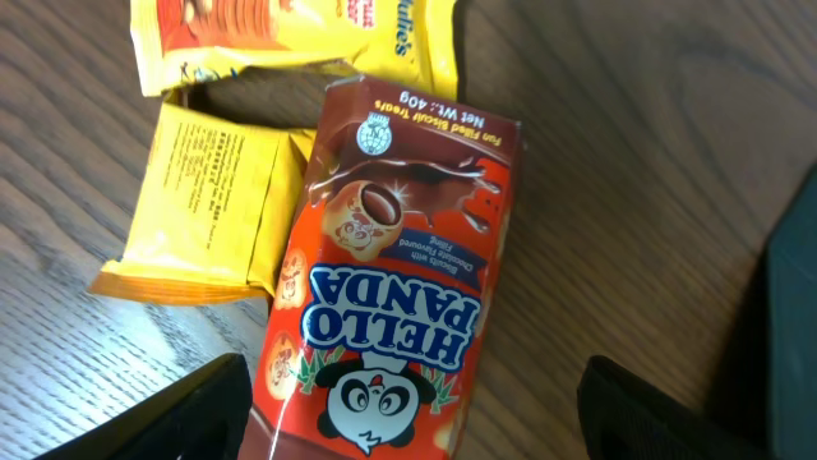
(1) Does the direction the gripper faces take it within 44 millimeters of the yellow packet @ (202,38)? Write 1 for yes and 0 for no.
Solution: 0
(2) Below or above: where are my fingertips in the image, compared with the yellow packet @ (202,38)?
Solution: below
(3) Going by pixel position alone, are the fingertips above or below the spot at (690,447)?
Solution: above
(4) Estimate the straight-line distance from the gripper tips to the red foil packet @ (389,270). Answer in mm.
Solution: about 46 millimeters
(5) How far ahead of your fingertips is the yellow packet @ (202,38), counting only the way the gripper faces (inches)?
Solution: about 3 inches
